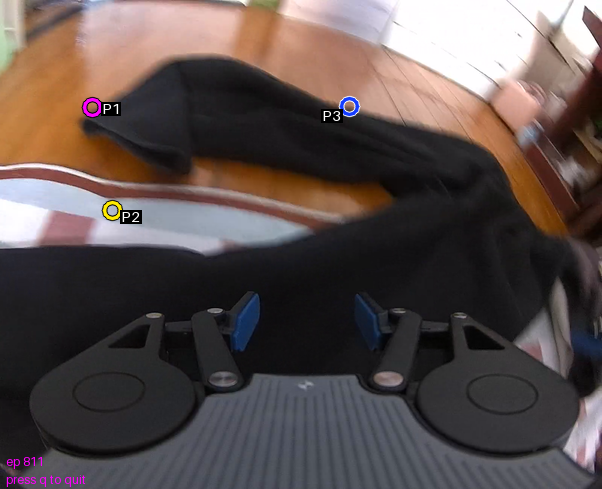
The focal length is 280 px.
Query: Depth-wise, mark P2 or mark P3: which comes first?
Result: mark P2
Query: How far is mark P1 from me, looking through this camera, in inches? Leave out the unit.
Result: 12.0
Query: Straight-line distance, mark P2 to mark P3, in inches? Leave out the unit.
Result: 18.3
